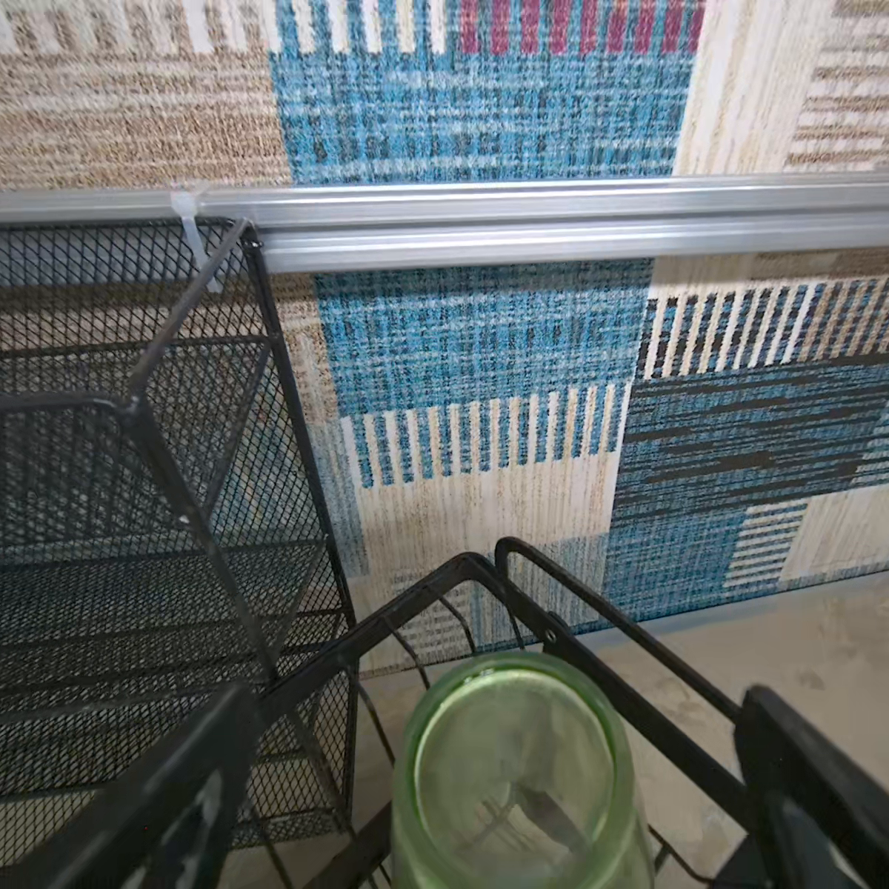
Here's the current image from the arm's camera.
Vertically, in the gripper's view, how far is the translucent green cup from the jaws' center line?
To line the gripper up with the translucent green cup in its own frame, it must move 4.3 cm down.
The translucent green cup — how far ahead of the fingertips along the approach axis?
The axial distance from the jaws to the translucent green cup is 1.4 cm.
